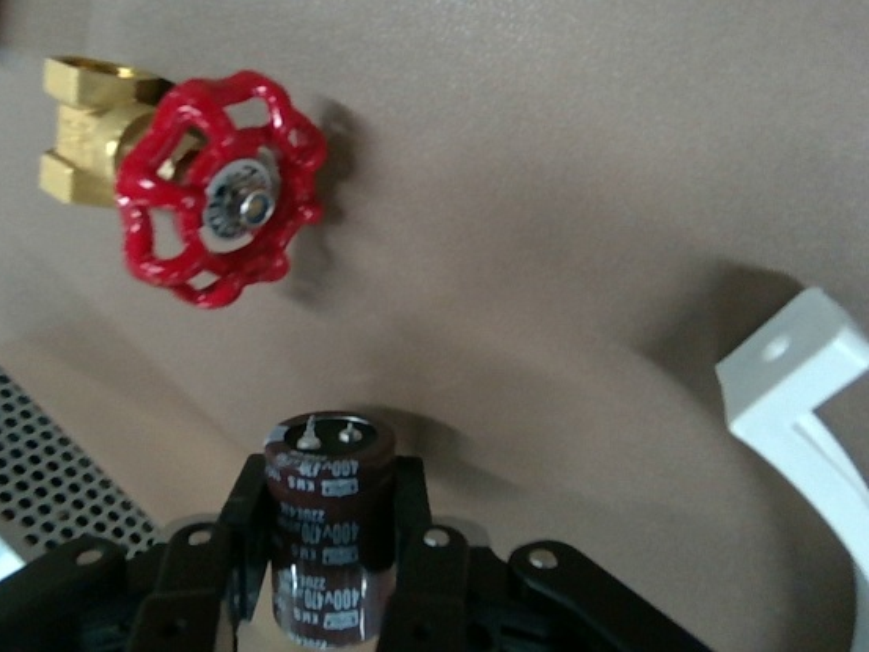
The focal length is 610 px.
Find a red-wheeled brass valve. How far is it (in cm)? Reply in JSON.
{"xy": [238, 203], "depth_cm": 12.4}
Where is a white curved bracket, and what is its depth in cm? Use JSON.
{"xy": [808, 352], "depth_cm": 10.3}
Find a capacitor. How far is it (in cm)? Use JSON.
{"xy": [329, 459], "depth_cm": 12.7}
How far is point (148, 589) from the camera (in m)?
0.108
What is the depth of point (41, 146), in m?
0.182
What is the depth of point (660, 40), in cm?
11.7
